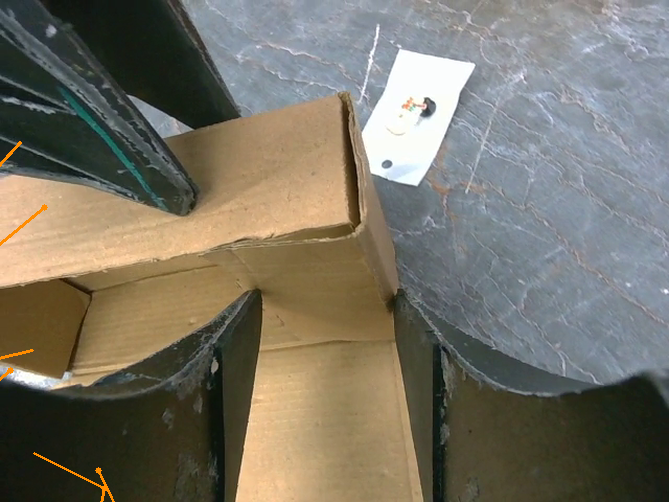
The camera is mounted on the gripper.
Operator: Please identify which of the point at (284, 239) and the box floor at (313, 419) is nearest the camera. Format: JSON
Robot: {"value": "point at (284, 239)"}
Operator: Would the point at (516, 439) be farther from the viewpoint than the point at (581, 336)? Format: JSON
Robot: {"value": false}
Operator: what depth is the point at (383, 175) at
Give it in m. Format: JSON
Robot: {"value_m": 0.220}
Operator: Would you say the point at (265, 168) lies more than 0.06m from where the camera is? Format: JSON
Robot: {"value": true}
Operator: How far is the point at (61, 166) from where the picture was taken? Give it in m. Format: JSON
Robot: {"value_m": 0.115}
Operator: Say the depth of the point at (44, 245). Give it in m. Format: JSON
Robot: {"value_m": 0.131}
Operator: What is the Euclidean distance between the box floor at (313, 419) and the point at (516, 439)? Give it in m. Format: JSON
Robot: {"value_m": 0.134}
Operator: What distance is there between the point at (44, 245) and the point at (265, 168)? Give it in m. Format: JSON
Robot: {"value_m": 0.077}
